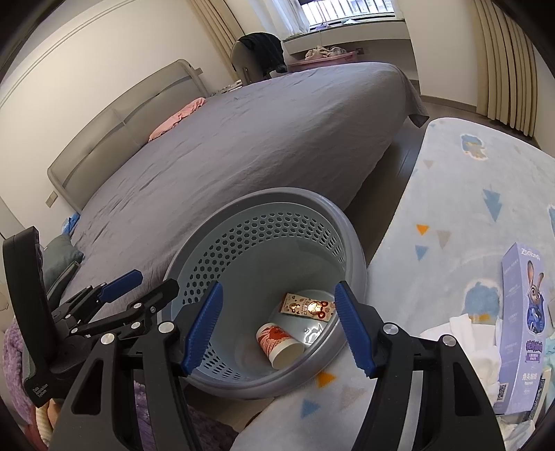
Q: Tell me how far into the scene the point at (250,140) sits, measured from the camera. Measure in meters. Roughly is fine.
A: approximately 0.44 meters
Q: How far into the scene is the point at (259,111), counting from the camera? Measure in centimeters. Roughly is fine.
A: approximately 58 centimeters
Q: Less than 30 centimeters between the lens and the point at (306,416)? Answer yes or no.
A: yes
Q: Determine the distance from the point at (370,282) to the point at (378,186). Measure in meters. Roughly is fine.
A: approximately 0.84 meters
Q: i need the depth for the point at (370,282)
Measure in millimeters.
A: approximately 183 millimeters
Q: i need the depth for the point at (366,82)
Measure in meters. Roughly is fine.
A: approximately 0.53 meters
